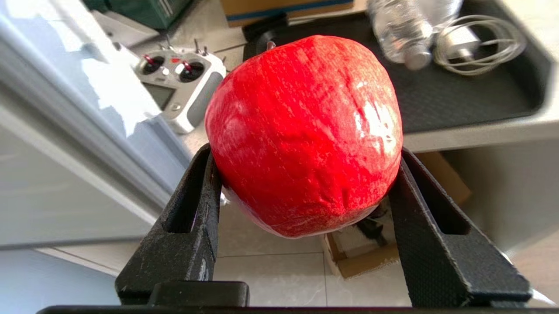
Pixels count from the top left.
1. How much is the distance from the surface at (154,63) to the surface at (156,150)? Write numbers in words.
Thirty-three centimetres
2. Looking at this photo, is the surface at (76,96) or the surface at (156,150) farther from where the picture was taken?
The surface at (156,150)
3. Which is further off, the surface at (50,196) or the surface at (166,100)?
The surface at (166,100)
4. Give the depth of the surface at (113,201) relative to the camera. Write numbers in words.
Thirty-one centimetres
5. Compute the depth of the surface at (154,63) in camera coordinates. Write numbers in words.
Fifty-five centimetres
